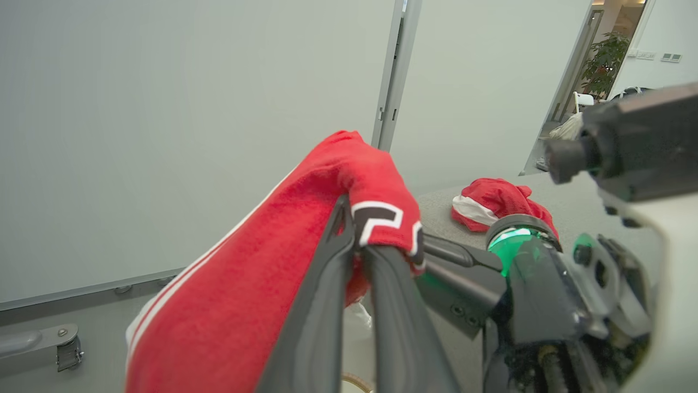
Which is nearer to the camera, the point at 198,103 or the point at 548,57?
the point at 198,103

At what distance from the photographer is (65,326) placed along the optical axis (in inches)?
21.13

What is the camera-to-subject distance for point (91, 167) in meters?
0.532

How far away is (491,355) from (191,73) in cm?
66.9

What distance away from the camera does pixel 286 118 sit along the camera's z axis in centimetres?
67.8

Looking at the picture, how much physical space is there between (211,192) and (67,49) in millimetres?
368

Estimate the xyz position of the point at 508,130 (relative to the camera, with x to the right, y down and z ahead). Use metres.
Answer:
(0.684, -0.335, 1.125)

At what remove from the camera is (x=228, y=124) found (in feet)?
2.034

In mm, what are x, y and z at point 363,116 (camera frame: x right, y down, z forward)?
(42, -269, 779)

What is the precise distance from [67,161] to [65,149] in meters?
0.025

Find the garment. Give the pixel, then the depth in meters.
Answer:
(491, 198), 0.486 meters

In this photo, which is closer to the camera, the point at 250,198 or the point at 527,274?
the point at 527,274

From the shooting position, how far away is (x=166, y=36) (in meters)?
0.486

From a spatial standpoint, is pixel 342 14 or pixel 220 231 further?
pixel 220 231

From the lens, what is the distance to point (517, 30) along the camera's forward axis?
89.4cm

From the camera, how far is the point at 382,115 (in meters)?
0.819

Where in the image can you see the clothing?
(261, 284)

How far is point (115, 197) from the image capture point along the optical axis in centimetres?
57.9

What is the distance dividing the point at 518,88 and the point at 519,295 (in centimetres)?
121.2
